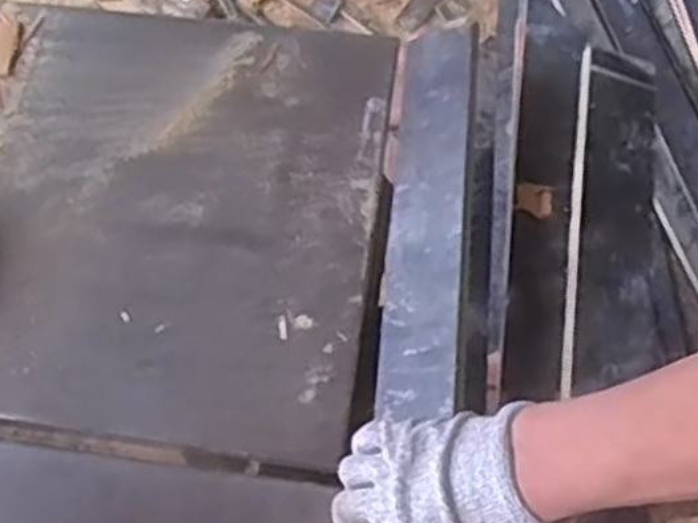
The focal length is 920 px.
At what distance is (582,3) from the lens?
5.383ft

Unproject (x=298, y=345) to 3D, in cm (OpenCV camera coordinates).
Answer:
(-3.8, 6.4, 69.6)

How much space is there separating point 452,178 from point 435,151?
0.032 metres

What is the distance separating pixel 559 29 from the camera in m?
0.790

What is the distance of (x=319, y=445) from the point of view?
665 millimetres

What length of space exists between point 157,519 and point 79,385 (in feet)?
0.385

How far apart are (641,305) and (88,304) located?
1.371ft

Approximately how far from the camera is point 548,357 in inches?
26.13

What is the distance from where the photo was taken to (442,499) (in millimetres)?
521

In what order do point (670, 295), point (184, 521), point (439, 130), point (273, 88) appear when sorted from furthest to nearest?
point (670, 295) > point (273, 88) > point (439, 130) > point (184, 521)

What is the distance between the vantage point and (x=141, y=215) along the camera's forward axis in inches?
28.98

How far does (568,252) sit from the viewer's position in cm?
70.4

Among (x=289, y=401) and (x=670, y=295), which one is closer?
(x=289, y=401)

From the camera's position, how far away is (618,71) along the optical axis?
769 mm

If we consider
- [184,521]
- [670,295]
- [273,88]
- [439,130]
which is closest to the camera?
[184,521]

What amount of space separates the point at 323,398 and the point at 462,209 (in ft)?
0.568

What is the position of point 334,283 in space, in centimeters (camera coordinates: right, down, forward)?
(-1.2, 1.7, 71.6)

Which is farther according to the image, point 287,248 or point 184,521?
point 287,248

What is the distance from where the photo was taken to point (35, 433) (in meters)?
0.655

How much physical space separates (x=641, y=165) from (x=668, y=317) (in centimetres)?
76.4

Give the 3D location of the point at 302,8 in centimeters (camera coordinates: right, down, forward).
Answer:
(-8.8, -48.0, 174.3)

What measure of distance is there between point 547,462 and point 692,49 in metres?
1.338
